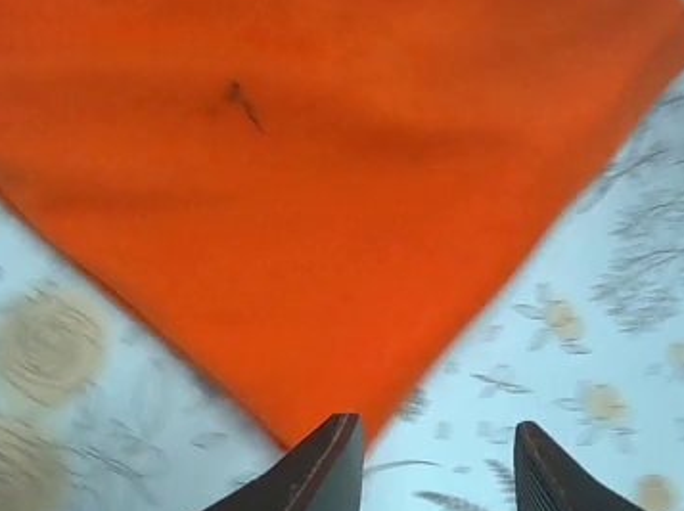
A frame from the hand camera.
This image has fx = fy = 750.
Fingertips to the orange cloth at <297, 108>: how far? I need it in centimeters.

About 11.5 centimeters.

